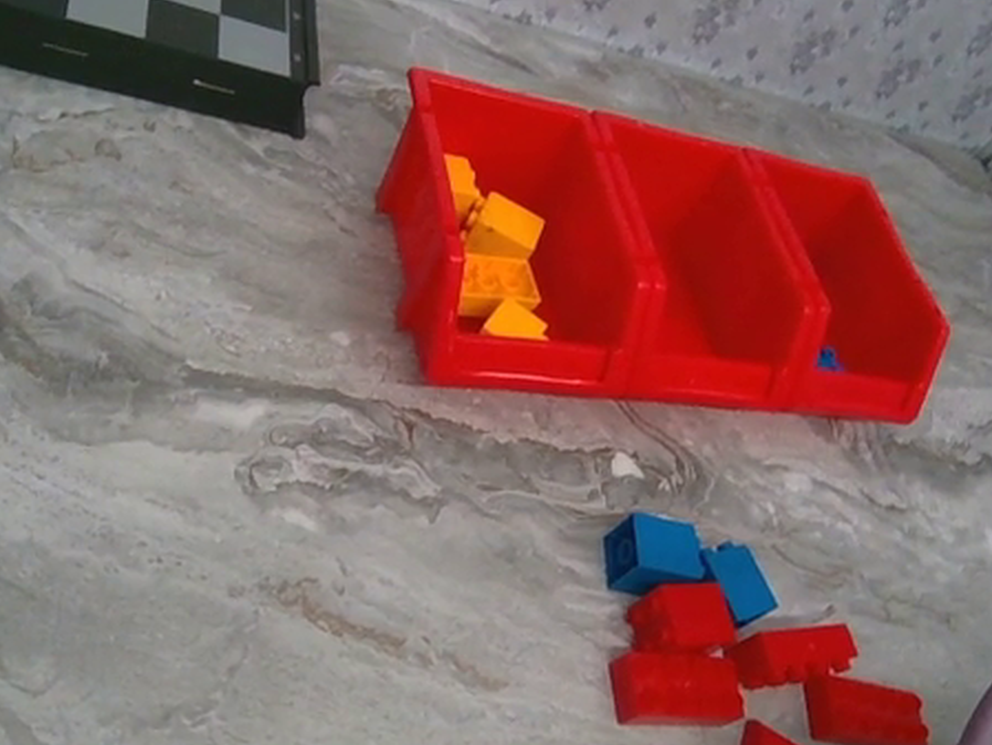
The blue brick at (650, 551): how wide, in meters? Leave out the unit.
0.050
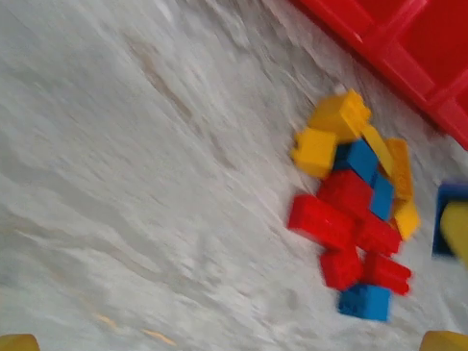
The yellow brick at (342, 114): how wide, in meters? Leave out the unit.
0.047
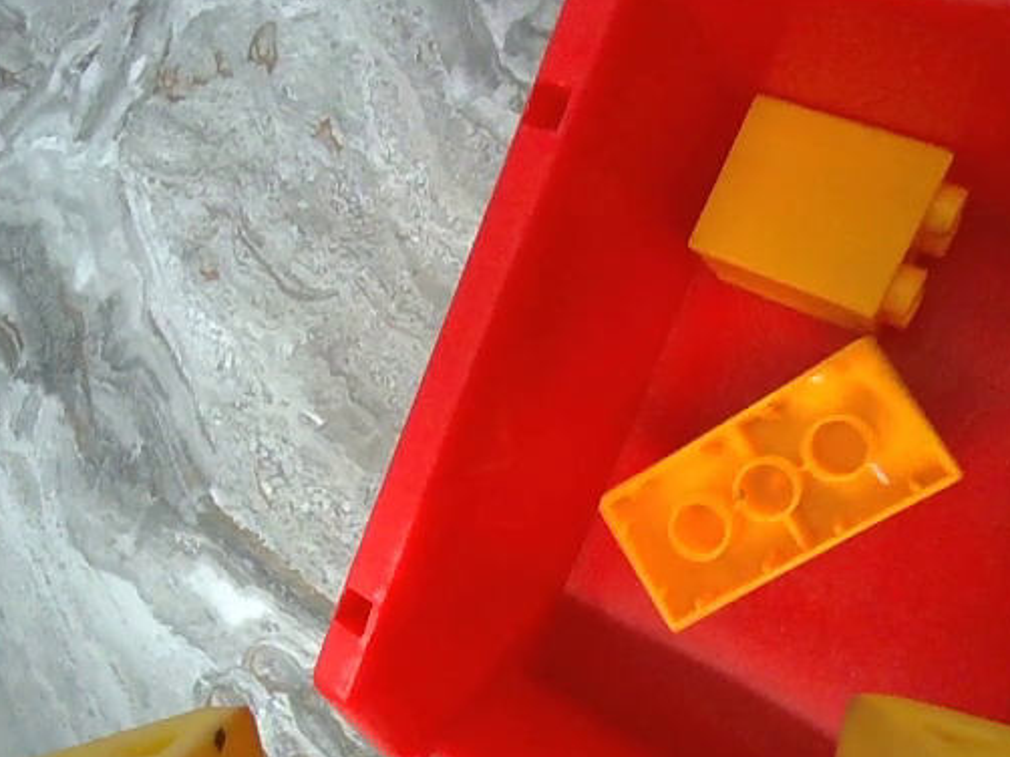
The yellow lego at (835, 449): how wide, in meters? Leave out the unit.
0.031
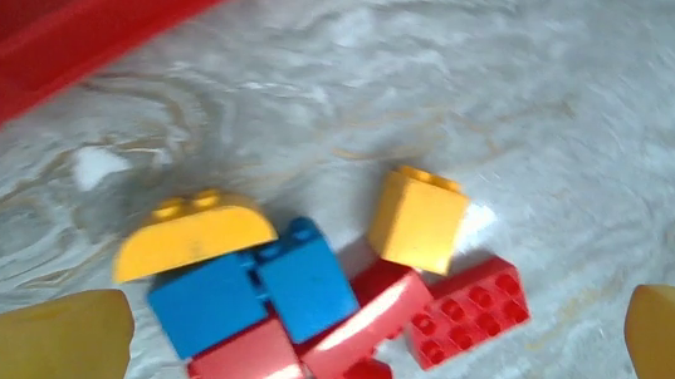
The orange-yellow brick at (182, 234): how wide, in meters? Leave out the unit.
0.029
